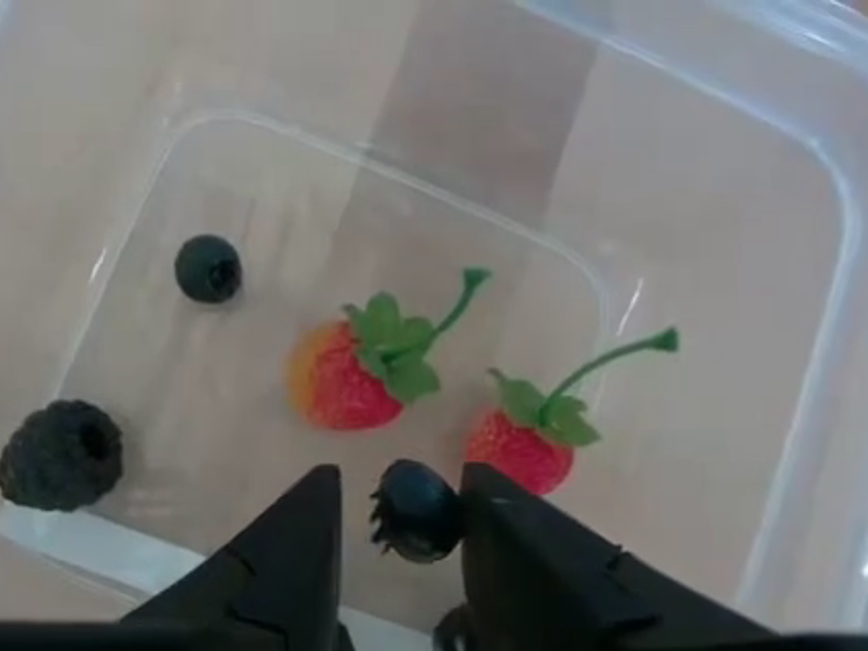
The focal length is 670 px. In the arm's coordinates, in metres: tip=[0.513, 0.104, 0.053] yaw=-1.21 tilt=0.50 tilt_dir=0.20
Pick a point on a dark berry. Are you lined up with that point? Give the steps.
Dark berry: at (60, 460)
Spot straight below the gripper: (401, 494)
Gap right in the image: about -0.068 m
Gap up in the image: about 0.006 m
Image right, in the arm's axes = (cos(yaw), sin(yaw)) = (cos(-1.21), sin(-1.21)) = (0.353, -0.936)
Image up, in the arm's axes = (-sin(yaw), cos(yaw)) = (0.936, 0.353)
Move = gap right * image right + gap up * image up = -0.068 * (0.353, -0.936) + 0.006 * (0.936, 0.353) = (-0.018, 0.066) m
Goal = tip + move = (0.513, 0.104) + (-0.018, 0.066) = (0.495, 0.170) m
Length of the move = sqrt((-0.018)^2 + 0.066^2) = 0.068 m
Lined up (within 0.02 m)? 0.068 >= 0.02, so no
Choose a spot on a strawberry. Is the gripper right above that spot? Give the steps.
Strawberry: at (359, 369)
Spot straight below the gripper: (401, 494)
Gap right in the image: about -0.003 m
Gap up in the image: about 0.027 m
Image right, in the arm's axes = (cos(yaw), sin(yaw)) = (cos(-1.21), sin(-1.21)) = (0.353, -0.936)
Image up, in the arm's axes = (-sin(yaw), cos(yaw)) = (0.936, 0.353)
Move = gap right * image right + gap up * image up = -0.003 * (0.353, -0.936) + 0.027 * (0.936, 0.353) = (0.024, 0.012) m
Goal = tip + move = (0.513, 0.104) + (0.024, 0.012) = (0.537, 0.116) m
Length of the move = sqrt(0.024^2 + 0.012^2) = 0.027 m
Lined up (within 0.02 m)? 0.027 >= 0.02, so no
